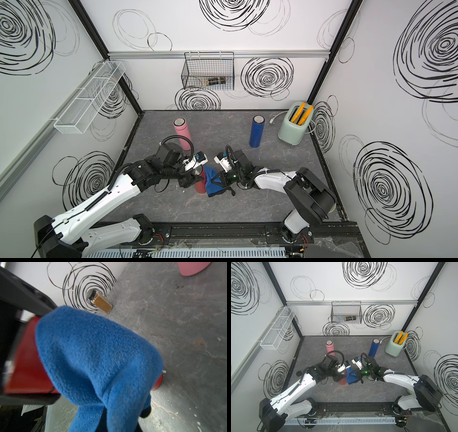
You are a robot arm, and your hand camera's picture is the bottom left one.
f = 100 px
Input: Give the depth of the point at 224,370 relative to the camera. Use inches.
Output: The point at 224,370 sits about 5.4 in away.
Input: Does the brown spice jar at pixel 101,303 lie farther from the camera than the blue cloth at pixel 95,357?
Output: Yep
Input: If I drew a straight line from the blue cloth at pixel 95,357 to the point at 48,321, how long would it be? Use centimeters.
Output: I get 3.4 cm.
